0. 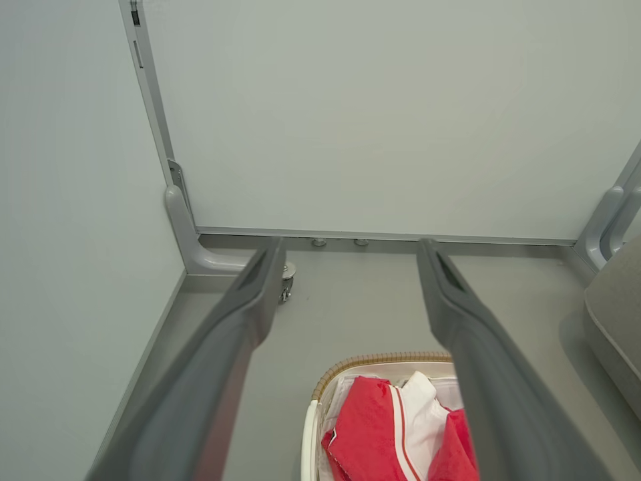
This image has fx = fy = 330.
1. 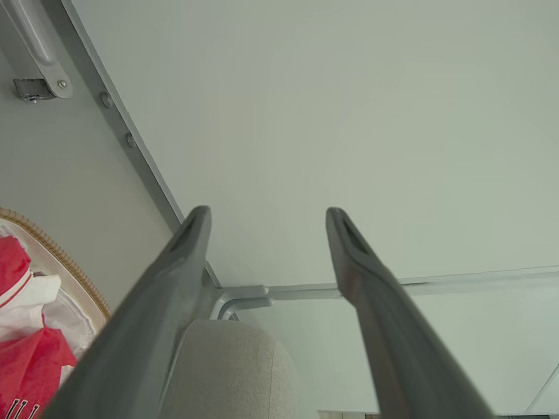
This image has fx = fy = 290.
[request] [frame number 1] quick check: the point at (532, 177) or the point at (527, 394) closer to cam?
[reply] The point at (532, 177), I think.
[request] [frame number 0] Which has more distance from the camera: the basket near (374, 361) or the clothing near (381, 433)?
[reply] The basket sits farther back.
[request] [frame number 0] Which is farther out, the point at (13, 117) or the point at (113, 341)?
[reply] The more distant is the point at (113, 341).
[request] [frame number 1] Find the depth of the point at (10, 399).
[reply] Looks like 25.2 cm.
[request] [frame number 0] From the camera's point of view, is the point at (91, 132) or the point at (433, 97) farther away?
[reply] I'd go with the point at (433, 97).
